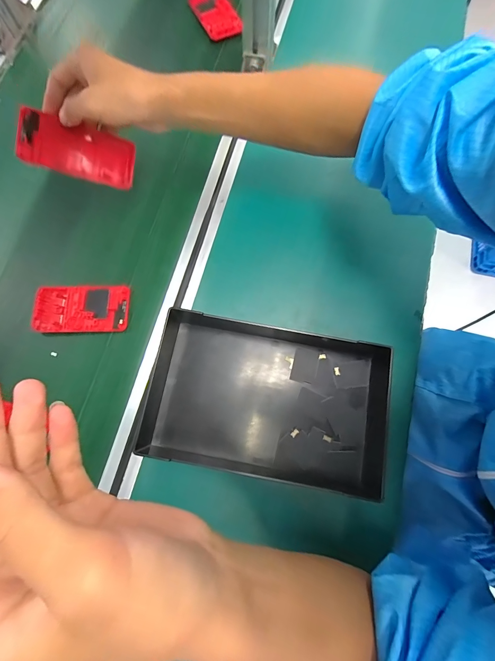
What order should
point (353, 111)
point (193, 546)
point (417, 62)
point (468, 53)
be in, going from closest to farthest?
point (193, 546) → point (468, 53) → point (417, 62) → point (353, 111)

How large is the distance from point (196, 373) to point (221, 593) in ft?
0.82

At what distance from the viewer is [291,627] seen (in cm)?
17.9

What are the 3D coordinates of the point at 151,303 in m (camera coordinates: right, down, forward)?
(-0.166, -0.046, 0.535)

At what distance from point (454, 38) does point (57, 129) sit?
2470 millimetres

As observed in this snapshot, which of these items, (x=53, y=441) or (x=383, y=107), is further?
(x=383, y=107)

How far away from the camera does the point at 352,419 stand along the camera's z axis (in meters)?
0.37

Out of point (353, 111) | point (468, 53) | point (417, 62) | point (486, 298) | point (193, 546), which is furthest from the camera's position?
point (486, 298)

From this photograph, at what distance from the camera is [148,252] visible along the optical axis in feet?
1.72

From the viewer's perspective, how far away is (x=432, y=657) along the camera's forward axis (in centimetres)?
20.8

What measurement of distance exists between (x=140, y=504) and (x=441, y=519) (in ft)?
1.25

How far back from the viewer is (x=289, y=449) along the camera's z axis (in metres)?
0.36

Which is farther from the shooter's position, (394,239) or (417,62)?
(394,239)

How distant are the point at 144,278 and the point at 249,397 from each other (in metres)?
0.29

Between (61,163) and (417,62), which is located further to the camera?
(61,163)

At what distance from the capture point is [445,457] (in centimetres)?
37.3

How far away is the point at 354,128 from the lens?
0.34 m

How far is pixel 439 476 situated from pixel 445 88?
1.308 feet

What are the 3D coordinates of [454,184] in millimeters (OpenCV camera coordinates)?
(177, -124, 264)

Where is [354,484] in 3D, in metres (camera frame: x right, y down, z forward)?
(0.121, 0.174, 0.350)

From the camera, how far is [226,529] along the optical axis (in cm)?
33.6

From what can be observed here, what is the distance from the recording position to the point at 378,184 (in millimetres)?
339

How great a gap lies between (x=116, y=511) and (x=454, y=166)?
13.66 inches
